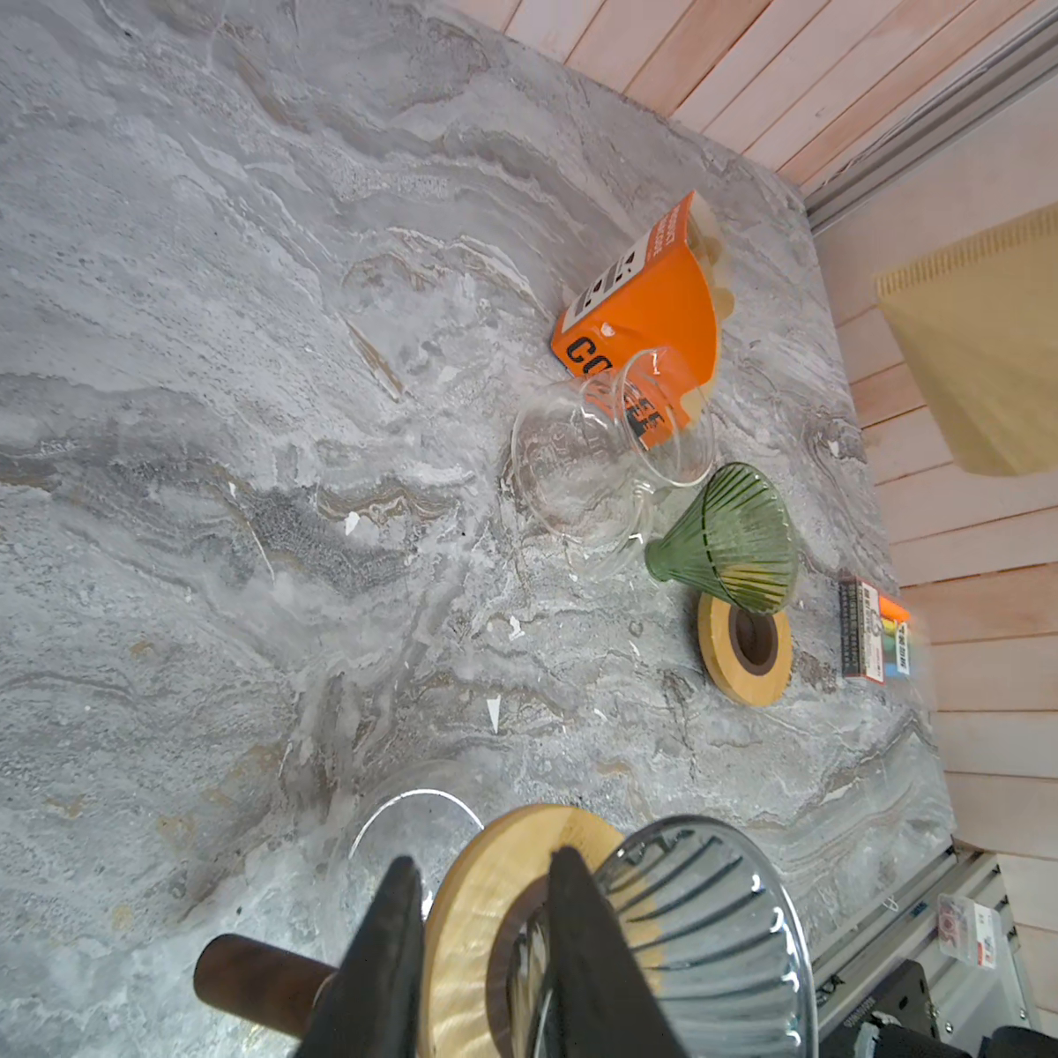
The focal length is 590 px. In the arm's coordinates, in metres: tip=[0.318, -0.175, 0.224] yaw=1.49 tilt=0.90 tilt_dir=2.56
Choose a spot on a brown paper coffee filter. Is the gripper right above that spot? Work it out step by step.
Brown paper coffee filter: at (1057, 321)
Where the gripper would land: (230, 789)
Error right in the picture ≈ 0.207 m
Error up in the picture ≈ 0.148 m
Picture right, in the arm's axes = (cos(yaw), sin(yaw)) = (cos(1.49), sin(1.49)) = (0.081, 0.997)
Picture up, in the arm's axes = (-sin(yaw), cos(yaw)) = (-0.997, 0.081)
Move = error right * picture right + error up * picture up = 0.207 * (0.081, 0.997) + 0.148 * (-0.997, 0.081) = (-0.131, 0.218) m
New position = tip + move = (0.318, -0.175) + (-0.131, 0.218) = (0.187, 0.043) m
Length of the move = sqrt((-0.131)^2 + 0.218^2) = 0.254 m
Lined up (within 0.02 m)? 0.254 >= 0.02, so no
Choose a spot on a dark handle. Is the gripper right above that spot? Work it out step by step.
Dark handle: at (264, 982)
Where the gripper would land: (230, 789)
Error right in the picture ≈ 0.005 m
Error up in the picture ≈ -0.055 m
Picture right, in the arm's axes = (cos(yaw), sin(yaw)) = (cos(1.49), sin(1.49)) = (0.081, 0.997)
Picture up, in the arm's axes = (-sin(yaw), cos(yaw)) = (-0.997, 0.081)
Move = error right * picture right + error up * picture up = 0.005 * (0.081, 0.997) + (-0.055) * (-0.997, 0.081) = (0.055, 0.001) m
New position = tip + move = (0.318, -0.175) + (0.055, 0.001) = (0.373, -0.174) m
Length of the move = sqrt(0.055^2 + 0.001^2) = 0.055 m
Lined up (within 0.02 m)? 0.055 >= 0.02, so no
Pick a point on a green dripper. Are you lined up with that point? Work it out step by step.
Green dripper: at (740, 526)
Where the gripper would land: (230, 789)
Error right in the picture ≈ 0.312 m
Error up in the picture ≈ 0.153 m
Picture right, in the arm's axes = (cos(yaw), sin(yaw)) = (cos(1.49), sin(1.49)) = (0.081, 0.997)
Picture up, in the arm's axes = (-sin(yaw), cos(yaw)) = (-0.997, 0.081)
Move = error right * picture right + error up * picture up = 0.312 * (0.081, 0.997) + 0.153 * (-0.997, 0.081) = (-0.127, 0.323) m
New position = tip + move = (0.318, -0.175) + (-0.127, 0.323) = (0.191, 0.148) m
Length of the move = sqrt((-0.127)^2 + 0.323^2) = 0.347 m
Lined up (within 0.02 m)? 0.347 >= 0.02, so no
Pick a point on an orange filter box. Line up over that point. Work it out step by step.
Orange filter box: at (657, 299)
Where the gripper would land: (230, 789)
Error right in the picture ≈ 0.204 m
Error up in the picture ≈ 0.265 m
Picture right, in the arm's axes = (cos(yaw), sin(yaw)) = (cos(1.49), sin(1.49)) = (0.081, 0.997)
Picture up, in the arm's axes = (-sin(yaw), cos(yaw)) = (-0.997, 0.081)
Move = error right * picture right + error up * picture up = 0.204 * (0.081, 0.997) + 0.265 * (-0.997, 0.081) = (-0.248, 0.225) m
New position = tip + move = (0.318, -0.175) + (-0.248, 0.225) = (0.070, 0.050) m
Length of the move = sqrt((-0.248)^2 + 0.225^2) = 0.335 m
Lined up before the move (within 0.02 m)? 0.335 >= 0.02, so no
